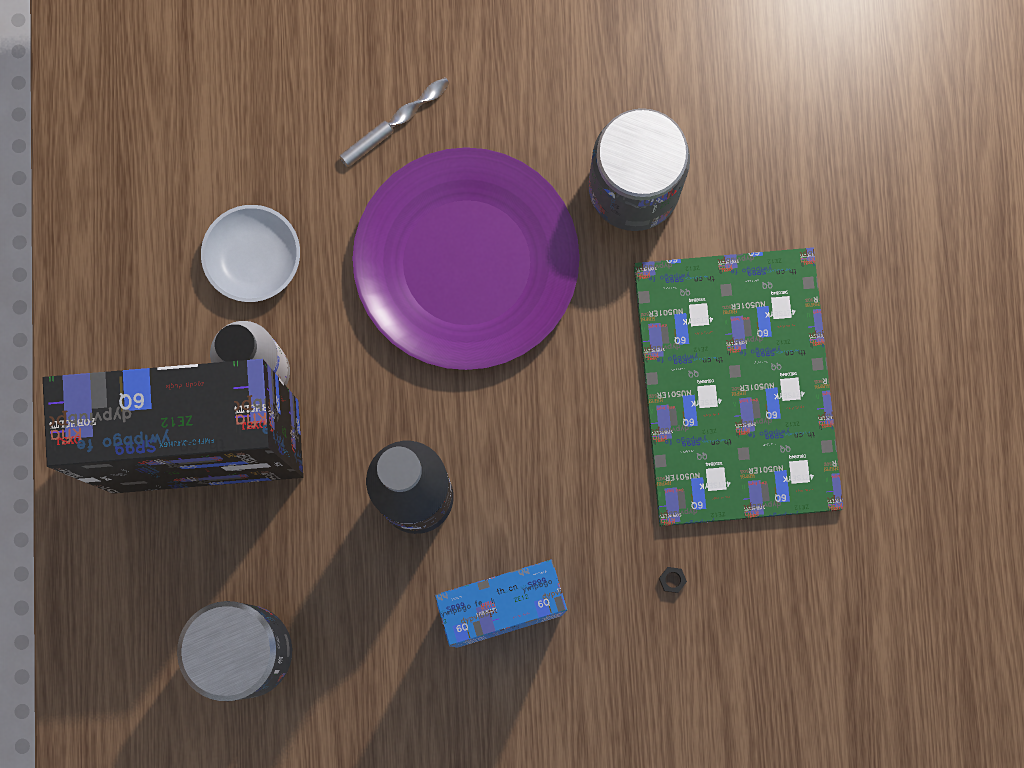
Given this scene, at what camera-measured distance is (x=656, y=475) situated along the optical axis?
1513 millimetres

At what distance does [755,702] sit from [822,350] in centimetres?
28.9

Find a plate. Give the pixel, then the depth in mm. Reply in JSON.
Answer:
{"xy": [466, 258], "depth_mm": 1550}

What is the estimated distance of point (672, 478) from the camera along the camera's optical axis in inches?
59.54

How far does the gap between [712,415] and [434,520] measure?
9.66 inches

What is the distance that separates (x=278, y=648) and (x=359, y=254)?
1.084 feet

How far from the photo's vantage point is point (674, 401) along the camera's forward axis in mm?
1521

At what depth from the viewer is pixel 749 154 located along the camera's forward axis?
156.6 cm

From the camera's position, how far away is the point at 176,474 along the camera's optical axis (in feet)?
4.683

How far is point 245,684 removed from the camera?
1395 millimetres

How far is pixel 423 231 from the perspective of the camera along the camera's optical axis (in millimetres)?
1553

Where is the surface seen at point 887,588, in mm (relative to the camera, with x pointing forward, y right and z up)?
(1513, 302, -165)

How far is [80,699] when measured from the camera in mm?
1503

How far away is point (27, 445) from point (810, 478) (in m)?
1.104

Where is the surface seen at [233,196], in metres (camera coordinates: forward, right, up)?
(1.562, -0.231, 0.156)
